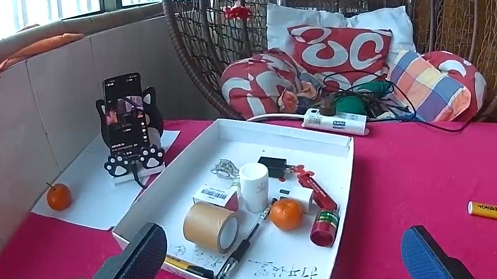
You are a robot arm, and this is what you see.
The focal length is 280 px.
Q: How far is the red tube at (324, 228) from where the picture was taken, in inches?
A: 12.1
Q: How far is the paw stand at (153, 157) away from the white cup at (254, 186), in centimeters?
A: 19.9
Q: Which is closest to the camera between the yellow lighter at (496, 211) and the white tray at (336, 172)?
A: yellow lighter
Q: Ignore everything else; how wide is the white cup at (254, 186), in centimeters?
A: 3.9
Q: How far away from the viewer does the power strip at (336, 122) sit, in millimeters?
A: 543
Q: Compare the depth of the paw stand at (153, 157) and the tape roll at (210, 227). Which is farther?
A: paw stand
